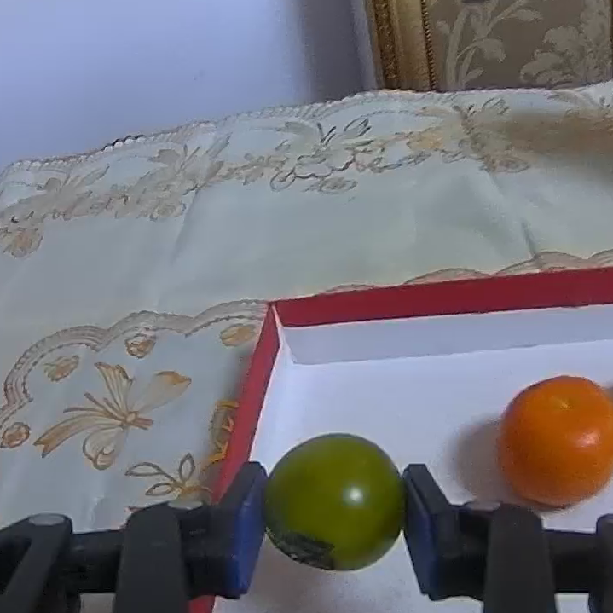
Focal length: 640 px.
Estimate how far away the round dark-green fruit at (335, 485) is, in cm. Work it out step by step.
Real span ~ 3.1 cm
Endpoints: (335, 433), (335, 571)
Span in pixels = 571 - 433 = 138 px
Depth = focal length * real span / span in pixels = 640 * 3.1 / 138 = 14.4 cm
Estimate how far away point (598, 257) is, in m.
0.32
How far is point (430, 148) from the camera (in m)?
0.46
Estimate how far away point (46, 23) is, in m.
0.74
